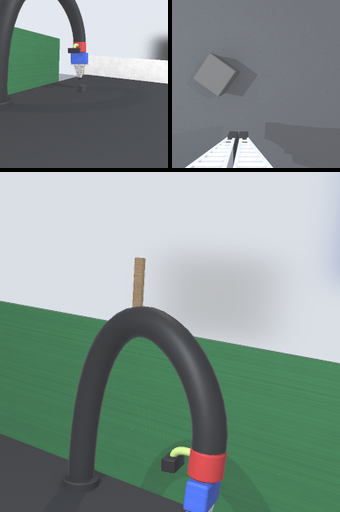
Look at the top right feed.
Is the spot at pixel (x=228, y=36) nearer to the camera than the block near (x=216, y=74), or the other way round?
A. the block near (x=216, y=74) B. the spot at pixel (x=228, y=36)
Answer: A
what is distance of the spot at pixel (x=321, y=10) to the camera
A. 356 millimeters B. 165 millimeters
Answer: B
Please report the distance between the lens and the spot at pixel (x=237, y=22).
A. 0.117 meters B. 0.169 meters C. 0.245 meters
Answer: B
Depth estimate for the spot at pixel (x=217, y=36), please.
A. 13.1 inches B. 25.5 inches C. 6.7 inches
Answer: C
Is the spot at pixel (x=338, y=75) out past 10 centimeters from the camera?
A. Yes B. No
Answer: A
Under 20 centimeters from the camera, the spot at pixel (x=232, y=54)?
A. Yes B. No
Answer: A
